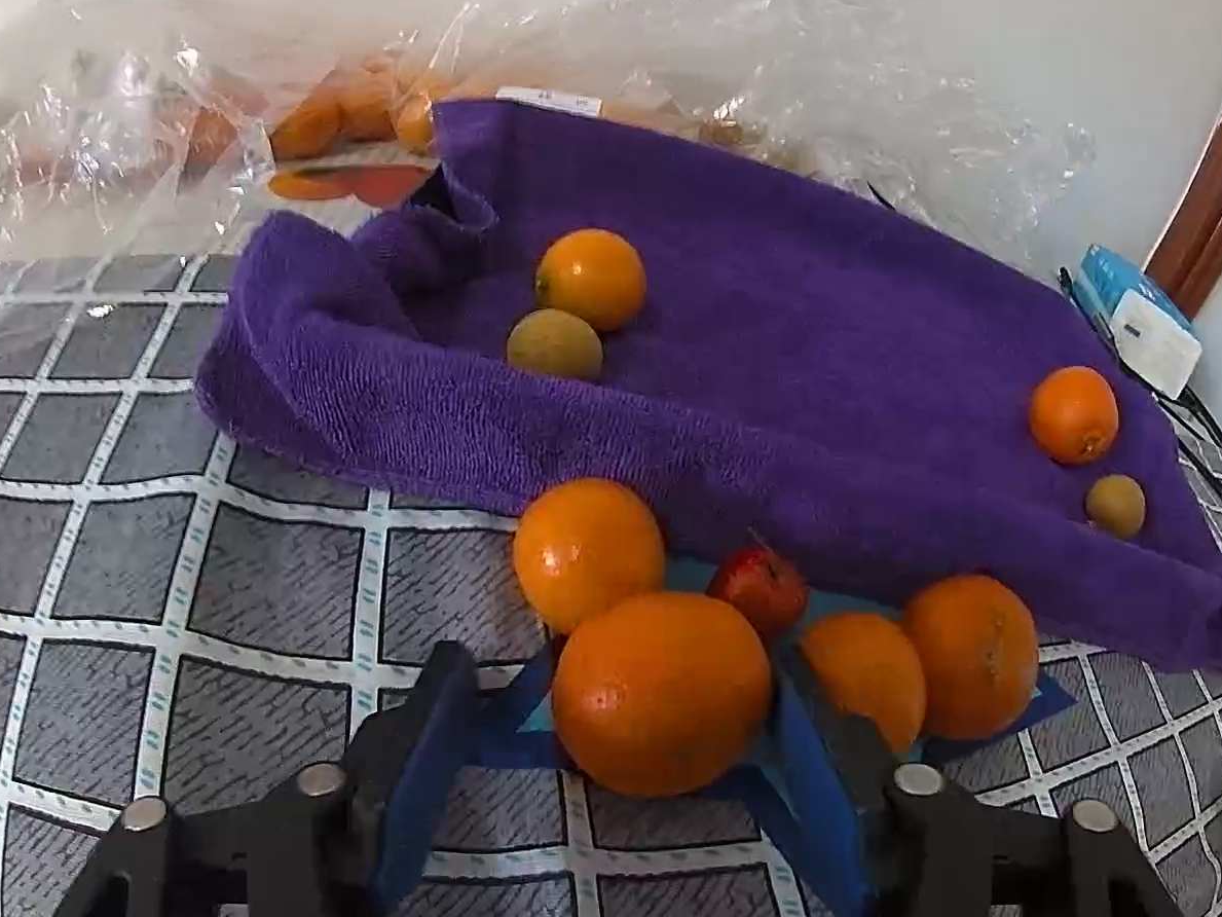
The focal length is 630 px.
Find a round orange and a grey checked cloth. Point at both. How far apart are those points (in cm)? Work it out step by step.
Round orange: at (660, 698), depth ≈ 9.7 cm
Grey checked cloth: at (192, 624), depth ≈ 10.7 cm
Gap across the image ≈ 9.4 cm
Depth gap = 10.7 − 9.7 = 1.0 cm
Distance = √(gap across the image² + depth gap²) = √(9.4² + 1.0²) = 9.5 cm
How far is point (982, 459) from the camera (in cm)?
20.8
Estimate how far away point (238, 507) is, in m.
0.13
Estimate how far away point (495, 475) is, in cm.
13.9
